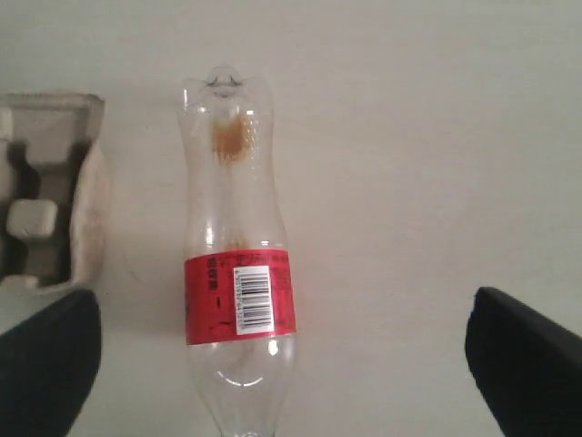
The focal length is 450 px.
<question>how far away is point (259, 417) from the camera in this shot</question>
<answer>About 27.0 centimetres.</answer>
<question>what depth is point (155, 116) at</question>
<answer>About 32.9 centimetres.</answer>
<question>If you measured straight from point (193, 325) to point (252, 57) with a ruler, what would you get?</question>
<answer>About 20.8 centimetres.</answer>
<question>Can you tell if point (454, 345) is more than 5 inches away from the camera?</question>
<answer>Yes.</answer>
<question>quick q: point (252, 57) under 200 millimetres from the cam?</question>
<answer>No.</answer>
